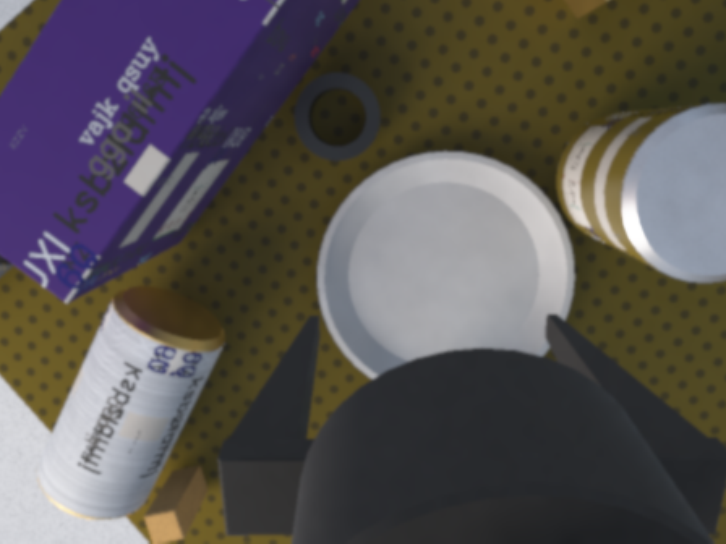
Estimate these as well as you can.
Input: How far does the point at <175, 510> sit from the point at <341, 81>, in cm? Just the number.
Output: 26.1
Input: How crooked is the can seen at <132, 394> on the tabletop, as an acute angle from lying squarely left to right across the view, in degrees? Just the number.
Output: 63
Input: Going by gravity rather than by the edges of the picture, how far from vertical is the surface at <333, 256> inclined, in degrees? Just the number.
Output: 57
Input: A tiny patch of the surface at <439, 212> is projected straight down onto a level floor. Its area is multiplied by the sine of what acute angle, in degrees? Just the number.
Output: 90
